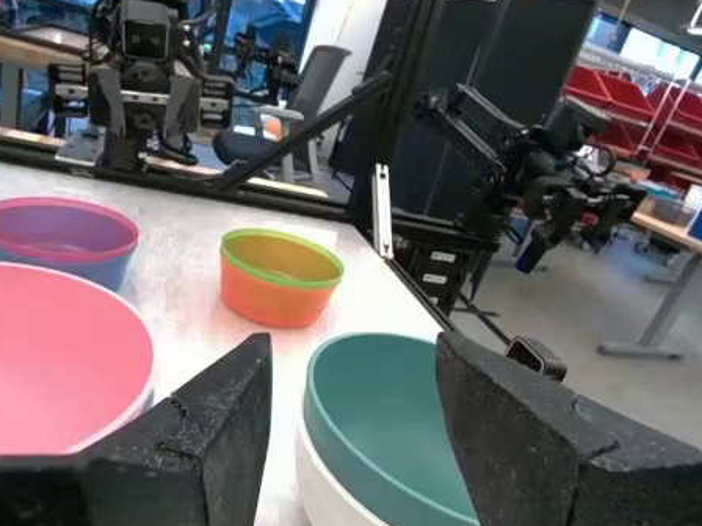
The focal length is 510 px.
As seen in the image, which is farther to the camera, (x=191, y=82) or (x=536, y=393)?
(x=191, y=82)

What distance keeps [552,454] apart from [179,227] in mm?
605

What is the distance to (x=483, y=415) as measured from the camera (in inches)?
3.33

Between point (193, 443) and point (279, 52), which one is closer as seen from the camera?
point (193, 443)

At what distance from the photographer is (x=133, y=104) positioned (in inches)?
20.52

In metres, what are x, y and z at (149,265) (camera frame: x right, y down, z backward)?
(-0.207, 0.002, -0.506)

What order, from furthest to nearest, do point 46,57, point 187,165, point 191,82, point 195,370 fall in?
point 46,57 > point 187,165 > point 191,82 > point 195,370

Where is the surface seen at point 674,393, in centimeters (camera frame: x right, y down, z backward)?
(167.9, 68.3, -276.3)

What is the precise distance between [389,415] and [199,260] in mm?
314

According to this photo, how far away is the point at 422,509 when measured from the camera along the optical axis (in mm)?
194

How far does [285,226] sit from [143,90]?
0.947ft

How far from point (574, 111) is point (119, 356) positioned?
31.01 inches

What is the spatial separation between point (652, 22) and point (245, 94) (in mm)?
4458

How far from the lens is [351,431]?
0.306m

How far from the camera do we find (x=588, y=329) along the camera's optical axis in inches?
129.13

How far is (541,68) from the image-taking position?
11.175 ft

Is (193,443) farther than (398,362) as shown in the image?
No

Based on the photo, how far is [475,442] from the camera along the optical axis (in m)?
0.088

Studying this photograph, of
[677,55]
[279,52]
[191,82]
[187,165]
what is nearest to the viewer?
[191,82]

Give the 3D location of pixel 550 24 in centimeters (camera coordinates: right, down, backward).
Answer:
(126.2, -152.0, -333.9)

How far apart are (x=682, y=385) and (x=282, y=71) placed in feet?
8.805

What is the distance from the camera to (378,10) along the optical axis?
467.8cm

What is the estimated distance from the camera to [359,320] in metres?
0.541
